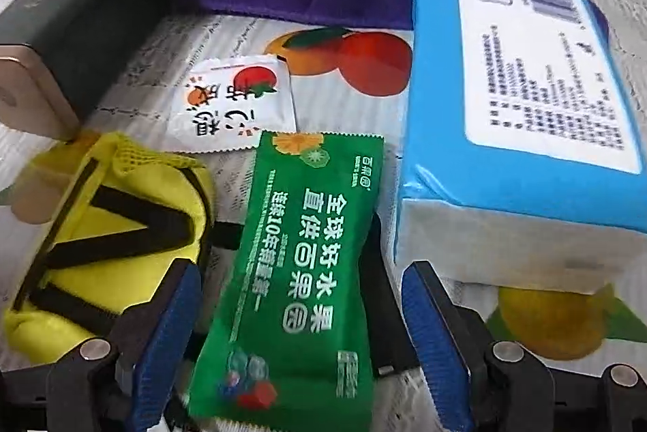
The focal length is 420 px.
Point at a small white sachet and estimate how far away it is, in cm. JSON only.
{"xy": [234, 103], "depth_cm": 20.8}
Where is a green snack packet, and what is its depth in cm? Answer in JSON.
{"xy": [299, 284], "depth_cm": 13.7}
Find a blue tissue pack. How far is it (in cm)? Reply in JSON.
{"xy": [524, 99], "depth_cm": 12.1}
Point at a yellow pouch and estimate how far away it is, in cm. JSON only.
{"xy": [108, 236], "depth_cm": 15.3}
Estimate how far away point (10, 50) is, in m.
0.169
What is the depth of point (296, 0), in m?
0.240
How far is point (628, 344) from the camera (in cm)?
11.7
